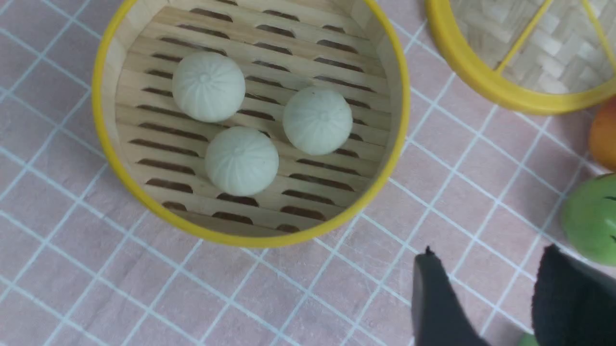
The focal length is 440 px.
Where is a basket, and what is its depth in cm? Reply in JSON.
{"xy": [300, 43], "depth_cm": 34.4}
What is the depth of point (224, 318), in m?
0.35
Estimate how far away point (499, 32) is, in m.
0.37
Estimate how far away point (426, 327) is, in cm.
8.4
